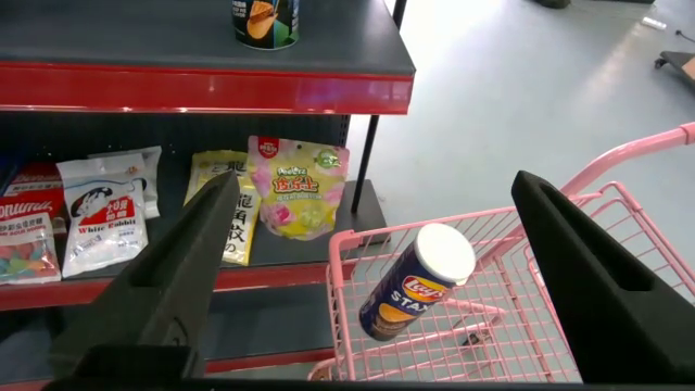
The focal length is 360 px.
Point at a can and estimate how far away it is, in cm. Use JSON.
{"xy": [432, 266], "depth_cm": 36.0}
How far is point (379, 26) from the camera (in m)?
0.415
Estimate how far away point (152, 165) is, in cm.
72.4
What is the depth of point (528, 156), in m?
1.823
